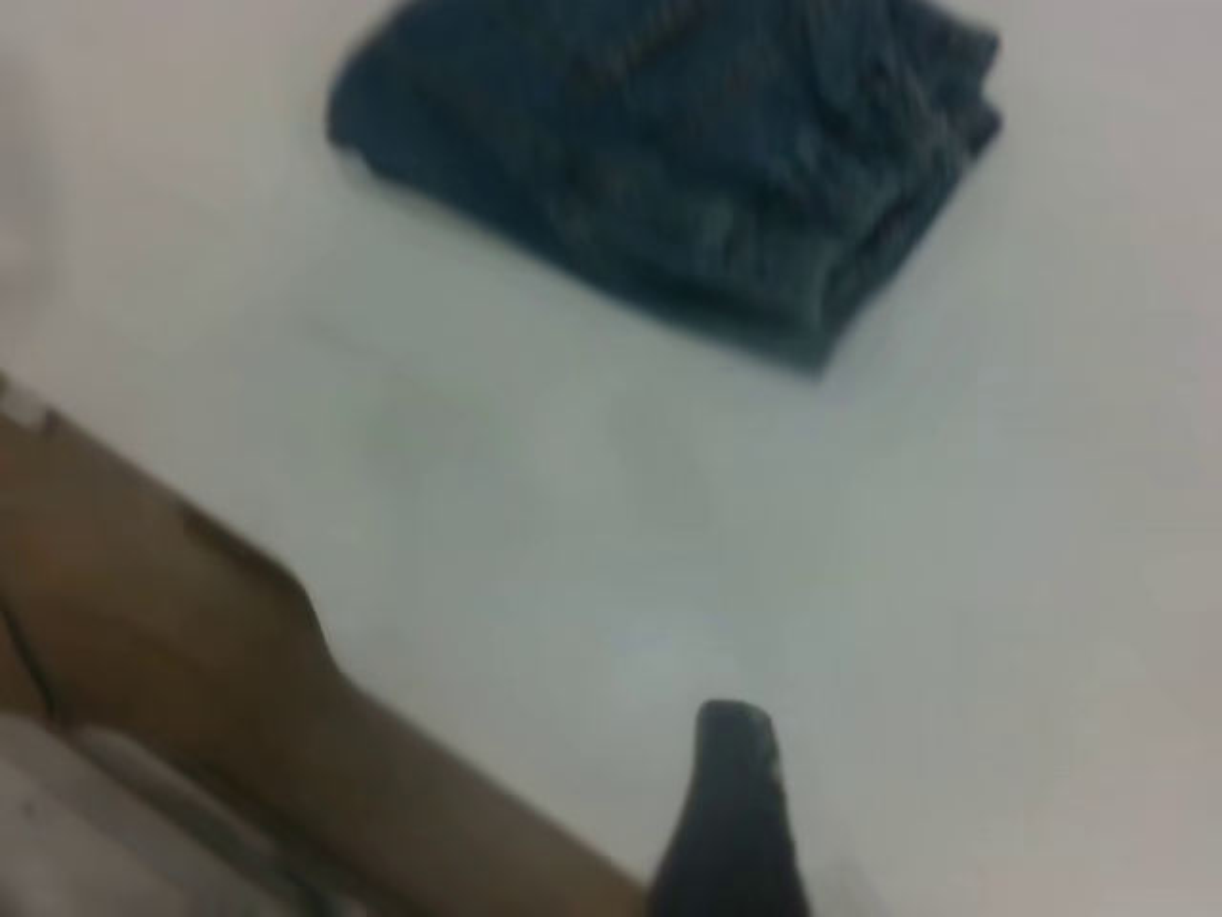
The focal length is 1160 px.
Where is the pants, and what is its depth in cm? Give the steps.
Location: (688, 161)
Opposite edges: (401, 185), (957, 185)
Size in pixels = 957 - 401 = 556 px
True size ≈ 25.9 cm
Depth = focal length × true size / size in pixels = 1160 × 25.9 / 556 = 54.0 cm
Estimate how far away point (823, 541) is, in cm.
51.0
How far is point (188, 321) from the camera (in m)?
0.529
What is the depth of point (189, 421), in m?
0.517
